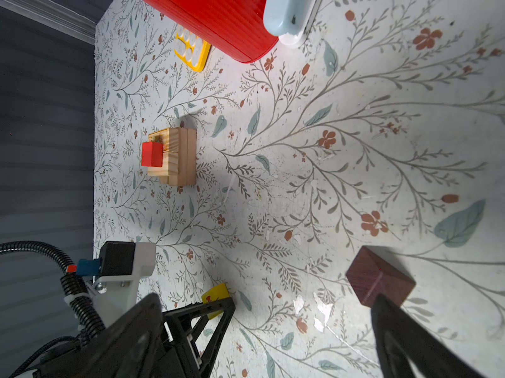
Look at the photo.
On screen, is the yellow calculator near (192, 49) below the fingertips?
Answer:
No
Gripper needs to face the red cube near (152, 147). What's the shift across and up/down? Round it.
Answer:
Left 14cm, then up 1cm
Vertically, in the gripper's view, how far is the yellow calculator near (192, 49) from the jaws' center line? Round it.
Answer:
Up 11cm
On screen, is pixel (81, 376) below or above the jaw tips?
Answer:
Below
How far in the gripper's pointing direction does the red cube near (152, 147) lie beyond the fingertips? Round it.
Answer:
20cm
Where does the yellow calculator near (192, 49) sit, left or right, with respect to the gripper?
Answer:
Left
